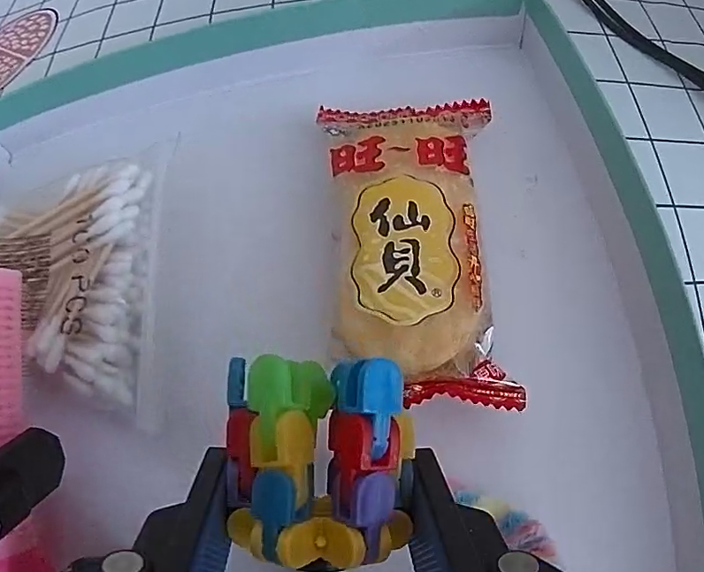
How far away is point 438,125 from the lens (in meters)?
0.15

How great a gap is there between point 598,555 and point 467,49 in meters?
0.18

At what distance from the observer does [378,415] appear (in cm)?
10.0

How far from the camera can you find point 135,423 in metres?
0.15

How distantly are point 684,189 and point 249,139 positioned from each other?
6.26 inches

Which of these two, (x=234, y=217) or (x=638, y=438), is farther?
(x=234, y=217)

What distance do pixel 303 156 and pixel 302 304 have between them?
5.3cm

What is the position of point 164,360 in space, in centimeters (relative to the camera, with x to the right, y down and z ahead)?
(-5.7, 2.3, 15.9)

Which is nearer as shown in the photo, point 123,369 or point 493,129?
point 123,369

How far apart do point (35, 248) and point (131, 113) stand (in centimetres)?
7.5

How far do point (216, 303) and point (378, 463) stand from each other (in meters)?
0.09

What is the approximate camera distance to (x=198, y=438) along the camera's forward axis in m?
0.15

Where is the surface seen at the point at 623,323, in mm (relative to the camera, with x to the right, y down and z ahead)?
(83, 10, 152)

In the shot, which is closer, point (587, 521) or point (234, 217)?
point (587, 521)

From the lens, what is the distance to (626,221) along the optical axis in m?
0.15

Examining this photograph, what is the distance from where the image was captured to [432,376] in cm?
13.0

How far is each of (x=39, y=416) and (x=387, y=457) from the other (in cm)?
12.3

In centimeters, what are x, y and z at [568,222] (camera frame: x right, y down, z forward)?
(7.0, -2.1, 16.5)

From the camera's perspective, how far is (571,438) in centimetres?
14.0

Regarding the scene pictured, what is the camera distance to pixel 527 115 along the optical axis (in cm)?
18.2

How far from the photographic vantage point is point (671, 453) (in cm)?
13.0

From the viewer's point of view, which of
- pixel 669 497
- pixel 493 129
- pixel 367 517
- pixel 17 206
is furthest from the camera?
pixel 493 129

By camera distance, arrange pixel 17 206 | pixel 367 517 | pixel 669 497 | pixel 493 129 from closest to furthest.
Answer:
pixel 367 517 < pixel 669 497 < pixel 17 206 < pixel 493 129
